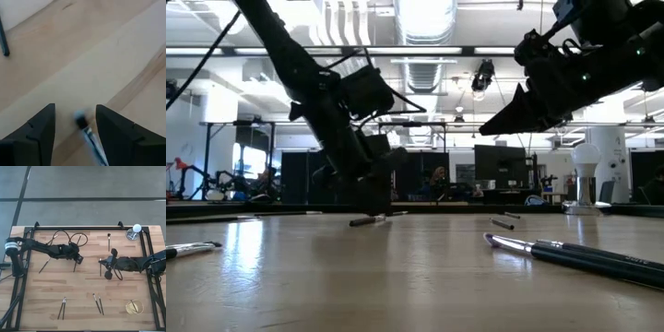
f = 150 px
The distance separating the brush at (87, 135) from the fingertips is 2 centimetres.
